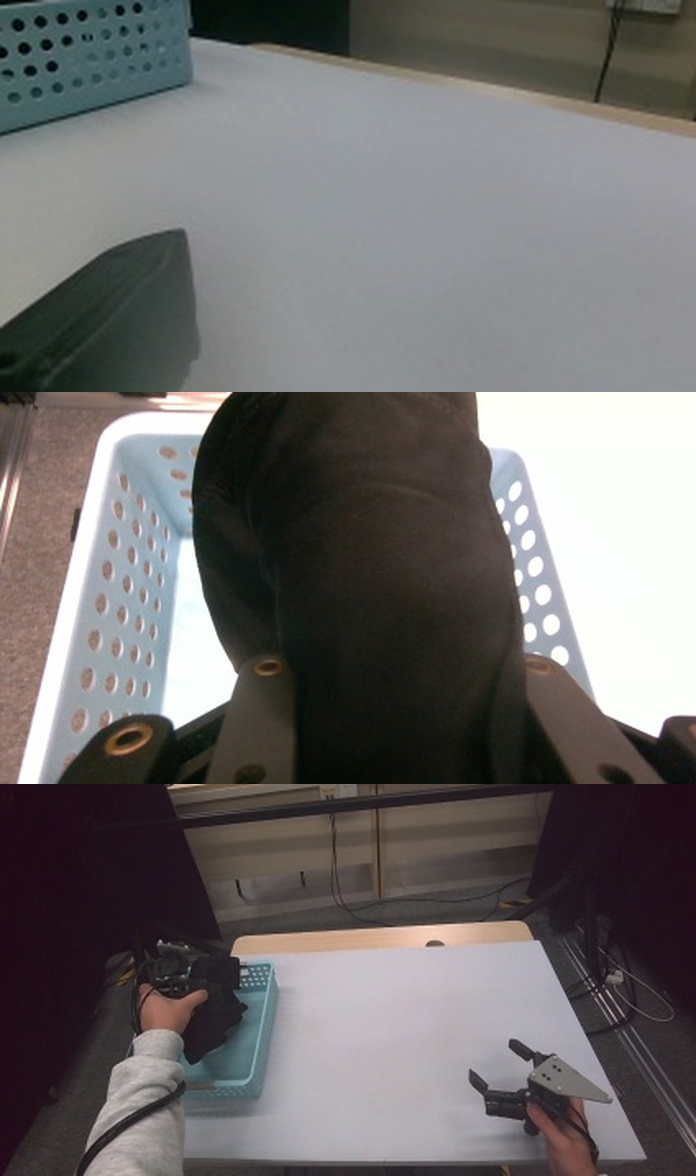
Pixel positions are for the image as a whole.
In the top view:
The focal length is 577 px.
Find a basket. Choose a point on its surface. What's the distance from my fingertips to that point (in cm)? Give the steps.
Where the fingertips would meet: at (462, 244), depth ≈ 11.2 cm
Basket: at (4, 59), depth ≈ 38.2 cm
Ahead = object depth − fingertip depth = 38.2 − 11.2 = 27.0 cm
Right of the fingertips ≈ -28.5 cm
Down from the fingertips ≈ -10.8 cm
Total distance = √(ahead² + right² + down²) = √(27.0² + (-28.5)² + (-10.8)²) = 40.7 cm
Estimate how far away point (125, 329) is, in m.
0.068
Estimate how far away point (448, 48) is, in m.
1.701
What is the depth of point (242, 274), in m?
0.254
